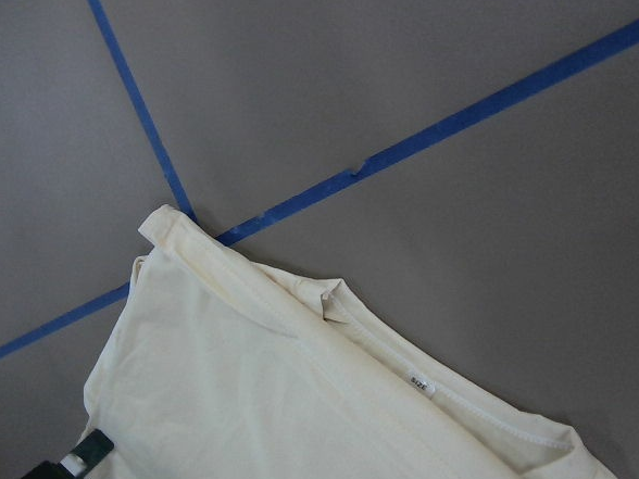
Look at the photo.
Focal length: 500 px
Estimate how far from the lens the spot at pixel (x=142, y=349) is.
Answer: 392 mm
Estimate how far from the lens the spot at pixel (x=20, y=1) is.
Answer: 398 mm
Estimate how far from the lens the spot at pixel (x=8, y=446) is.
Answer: 500 mm
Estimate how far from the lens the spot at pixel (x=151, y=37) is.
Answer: 349 mm
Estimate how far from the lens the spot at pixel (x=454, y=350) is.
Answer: 287 mm
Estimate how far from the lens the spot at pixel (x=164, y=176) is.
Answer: 360 mm
